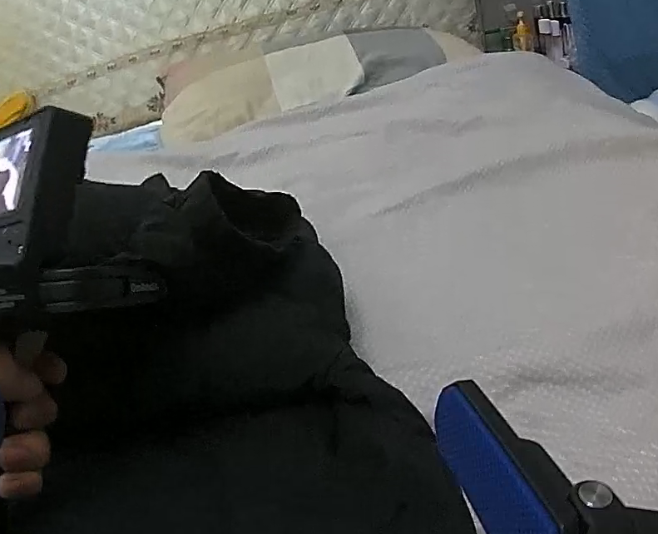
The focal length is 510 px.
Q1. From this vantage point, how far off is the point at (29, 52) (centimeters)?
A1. Roughly 101.4 centimeters from the viewpoint.

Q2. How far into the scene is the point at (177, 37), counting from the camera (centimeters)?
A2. The point at (177, 37) sits about 106.8 centimeters away.

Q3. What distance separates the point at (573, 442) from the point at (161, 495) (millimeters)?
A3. ~238 millimeters

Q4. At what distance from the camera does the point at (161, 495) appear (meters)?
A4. The depth is 0.242 meters.

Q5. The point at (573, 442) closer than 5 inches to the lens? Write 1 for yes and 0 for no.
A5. 0

